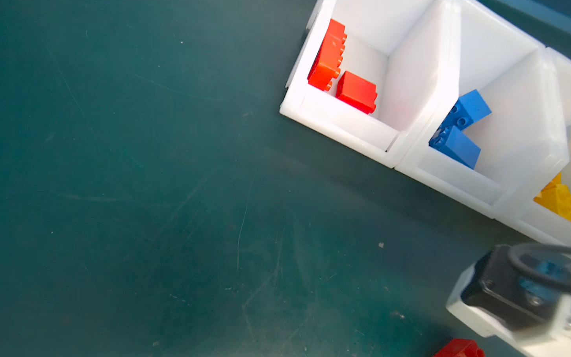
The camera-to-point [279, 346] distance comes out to 190 millimetres.
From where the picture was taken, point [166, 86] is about 236 millimetres away.
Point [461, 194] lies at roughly 277 millimetres from the camera.
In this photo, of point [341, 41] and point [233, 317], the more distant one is point [341, 41].
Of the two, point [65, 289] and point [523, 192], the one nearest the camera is point [65, 289].
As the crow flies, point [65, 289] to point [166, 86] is 170 millimetres.
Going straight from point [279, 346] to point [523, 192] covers 258 millimetres.
